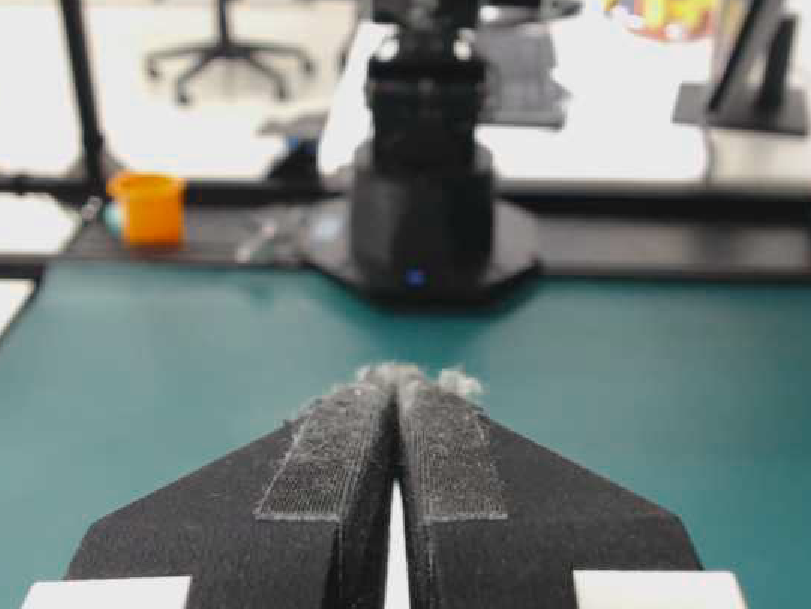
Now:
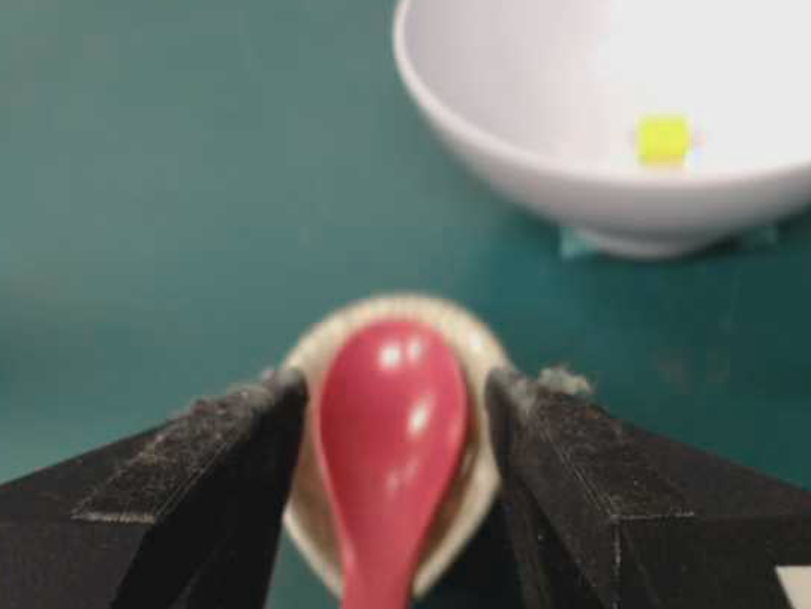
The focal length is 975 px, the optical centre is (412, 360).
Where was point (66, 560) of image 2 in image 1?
on the gripper
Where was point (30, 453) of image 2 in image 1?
out of view
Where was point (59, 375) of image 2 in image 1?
out of view
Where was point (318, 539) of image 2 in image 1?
out of view
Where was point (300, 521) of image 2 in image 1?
out of view
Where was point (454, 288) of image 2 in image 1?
out of view
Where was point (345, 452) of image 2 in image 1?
out of view
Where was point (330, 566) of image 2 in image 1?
out of view
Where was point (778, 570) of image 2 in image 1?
on the gripper
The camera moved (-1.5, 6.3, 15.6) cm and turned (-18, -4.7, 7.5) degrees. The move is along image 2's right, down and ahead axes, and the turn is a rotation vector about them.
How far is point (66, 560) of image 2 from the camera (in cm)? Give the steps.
Match in image 1: it moves with the camera, so can't triangulate
Depth ~ 8.5 cm
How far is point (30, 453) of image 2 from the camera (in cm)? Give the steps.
Match in image 1: out of view, so can't triangulate
Depth ~ 29.0 cm
